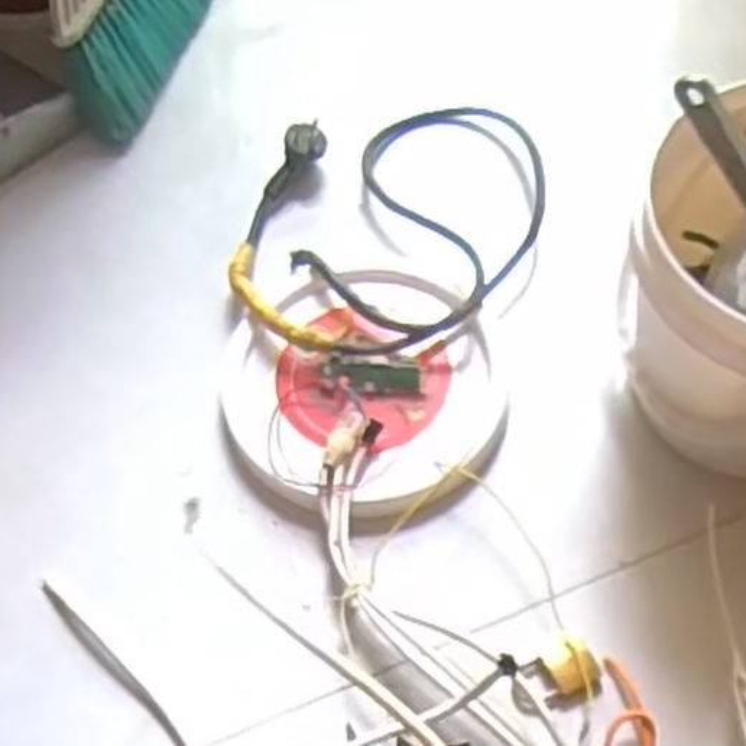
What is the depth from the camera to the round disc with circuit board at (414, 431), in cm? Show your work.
Opposite edges: (218, 391), (509, 391)
True size parallel to the image plane ≈ 22.9 cm
Size in pixels = 509 - 218 = 291 px
Focal length ≈ 1120 px
Depth = focal length * true size / size in pixels = 1120 * 22.9 / 291 = 88.1 cm
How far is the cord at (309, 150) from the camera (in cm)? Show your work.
Opposite edges: (239, 243), (536, 243)
True size parallel to the image plane ≈ 25.7 cm
Size in pixels = 536 - 239 = 297 px
Depth = focal length * true size / size in pixels = 1120 * 25.7 / 297 = 96.9 cm
